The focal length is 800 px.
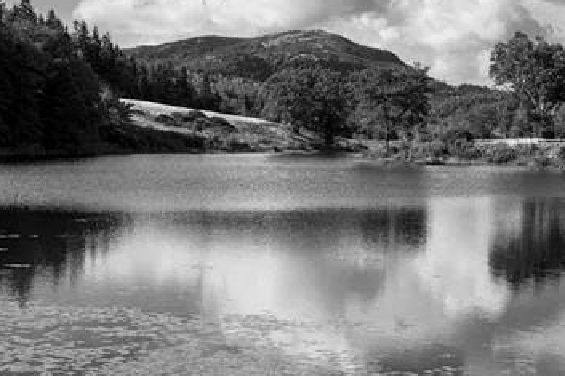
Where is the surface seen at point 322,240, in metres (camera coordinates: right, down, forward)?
(1.65, 2.16, 32.85)

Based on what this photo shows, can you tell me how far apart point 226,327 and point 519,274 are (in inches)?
450

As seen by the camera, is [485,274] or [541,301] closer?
[541,301]

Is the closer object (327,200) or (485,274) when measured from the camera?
(485,274)

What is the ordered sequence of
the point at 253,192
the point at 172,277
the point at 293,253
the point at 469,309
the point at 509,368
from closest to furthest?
the point at 509,368, the point at 469,309, the point at 172,277, the point at 293,253, the point at 253,192

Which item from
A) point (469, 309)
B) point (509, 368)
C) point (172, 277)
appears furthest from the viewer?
point (172, 277)

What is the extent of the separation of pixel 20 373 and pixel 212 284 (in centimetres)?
910

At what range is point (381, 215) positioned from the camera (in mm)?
42285

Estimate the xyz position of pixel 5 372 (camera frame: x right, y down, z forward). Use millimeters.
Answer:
(-5083, 3382, 15445)

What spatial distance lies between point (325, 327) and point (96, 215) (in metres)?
24.1

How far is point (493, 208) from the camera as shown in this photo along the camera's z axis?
4591 cm

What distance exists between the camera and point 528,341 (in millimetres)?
17771

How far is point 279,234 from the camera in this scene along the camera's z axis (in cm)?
3459

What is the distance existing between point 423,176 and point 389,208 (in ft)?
104

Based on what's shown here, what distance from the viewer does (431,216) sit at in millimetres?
42015

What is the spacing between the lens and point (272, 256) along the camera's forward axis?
94.9 feet

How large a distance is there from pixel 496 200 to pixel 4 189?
105 ft

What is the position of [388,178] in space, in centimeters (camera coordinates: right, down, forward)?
(969, -87, 7295)

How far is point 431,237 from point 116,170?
52.0 metres

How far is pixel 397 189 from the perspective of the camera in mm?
59834

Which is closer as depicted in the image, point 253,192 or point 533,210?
point 533,210

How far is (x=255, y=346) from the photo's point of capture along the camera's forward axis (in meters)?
17.3

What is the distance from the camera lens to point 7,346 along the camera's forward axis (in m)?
17.2
